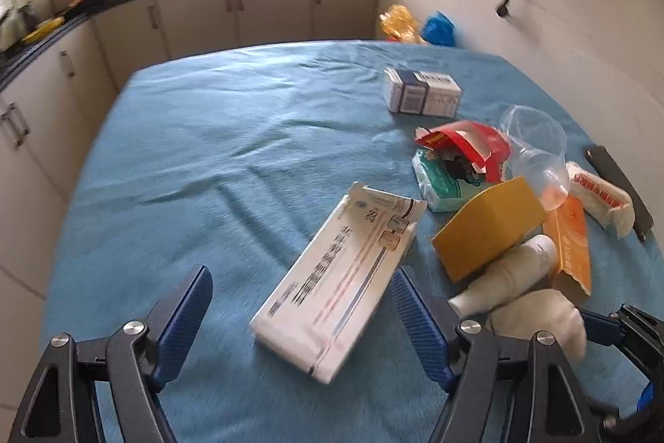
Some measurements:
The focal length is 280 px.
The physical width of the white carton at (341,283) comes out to 5 cm.
